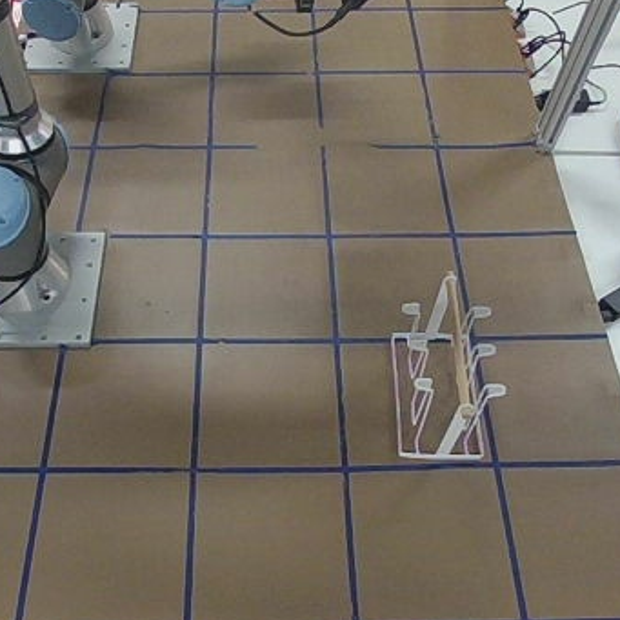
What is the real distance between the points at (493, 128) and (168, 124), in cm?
70.4
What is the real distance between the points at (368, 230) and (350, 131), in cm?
28.0
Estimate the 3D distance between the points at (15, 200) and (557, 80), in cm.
102.5
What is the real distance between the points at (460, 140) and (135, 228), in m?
0.71
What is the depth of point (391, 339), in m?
1.18
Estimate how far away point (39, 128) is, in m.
1.07
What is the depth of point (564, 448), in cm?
107.7
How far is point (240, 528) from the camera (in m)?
1.02
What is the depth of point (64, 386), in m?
1.14
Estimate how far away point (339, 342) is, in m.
1.18
